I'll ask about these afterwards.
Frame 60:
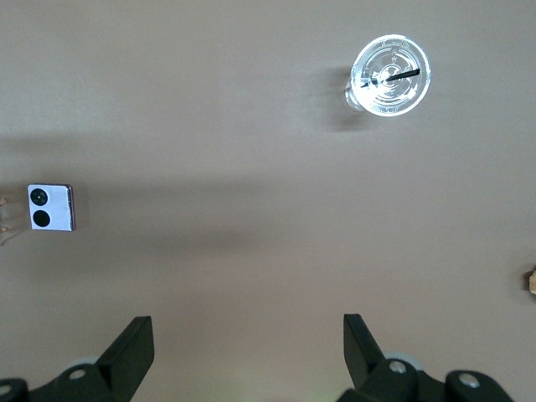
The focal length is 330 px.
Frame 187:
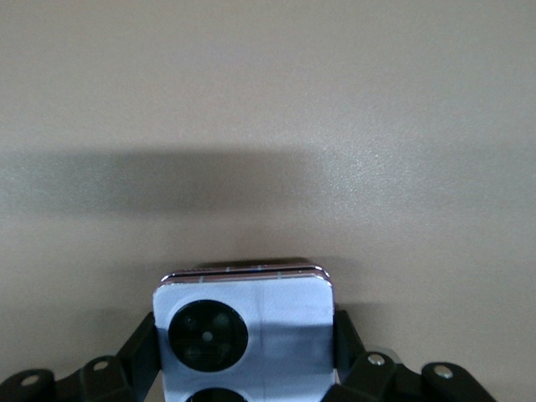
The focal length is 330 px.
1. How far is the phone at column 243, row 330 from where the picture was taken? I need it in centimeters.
12.8cm.
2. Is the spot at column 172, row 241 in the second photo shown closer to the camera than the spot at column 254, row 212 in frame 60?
Yes.
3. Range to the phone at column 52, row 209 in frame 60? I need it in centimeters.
58.2cm.
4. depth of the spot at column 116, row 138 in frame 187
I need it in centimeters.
14.9cm.
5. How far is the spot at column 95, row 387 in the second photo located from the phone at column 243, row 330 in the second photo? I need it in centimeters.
5.3cm.
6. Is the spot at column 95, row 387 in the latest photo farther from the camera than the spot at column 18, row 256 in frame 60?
No.
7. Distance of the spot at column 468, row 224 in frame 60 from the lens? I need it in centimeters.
57.4cm.
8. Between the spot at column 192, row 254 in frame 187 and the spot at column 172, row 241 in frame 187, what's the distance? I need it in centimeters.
1.1cm.
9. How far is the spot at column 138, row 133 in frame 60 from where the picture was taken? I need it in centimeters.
56.6cm.
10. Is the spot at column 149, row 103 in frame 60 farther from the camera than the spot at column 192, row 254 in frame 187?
Yes.
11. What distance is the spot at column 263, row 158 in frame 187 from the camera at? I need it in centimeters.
15.0cm.
